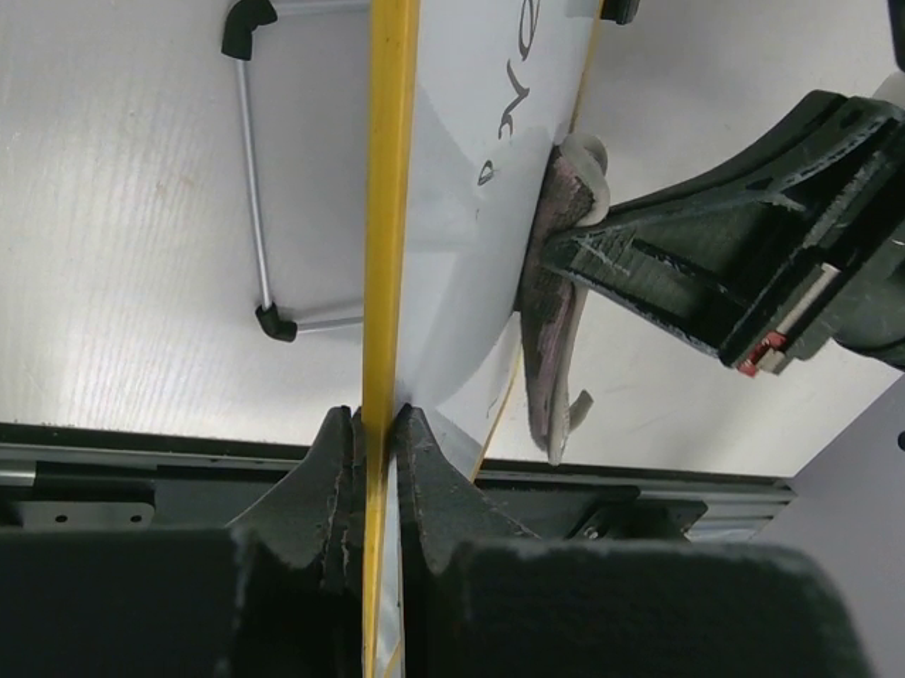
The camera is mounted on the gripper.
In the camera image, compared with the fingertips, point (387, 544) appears lower.
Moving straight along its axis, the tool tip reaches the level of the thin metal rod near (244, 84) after 14.6 cm.
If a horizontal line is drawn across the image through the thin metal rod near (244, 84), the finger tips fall below it.
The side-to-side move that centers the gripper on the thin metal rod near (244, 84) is 5.7 cm left.
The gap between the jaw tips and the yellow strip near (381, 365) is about 4.0 cm.
